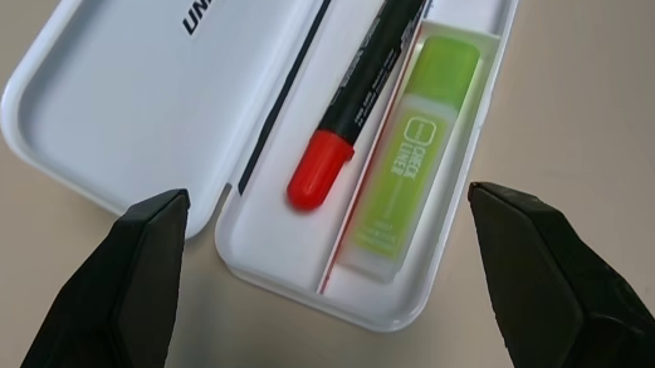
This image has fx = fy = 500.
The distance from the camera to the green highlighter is twenty centimetres.
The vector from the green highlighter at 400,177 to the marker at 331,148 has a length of three centimetres.
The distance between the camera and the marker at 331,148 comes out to twenty centimetres.
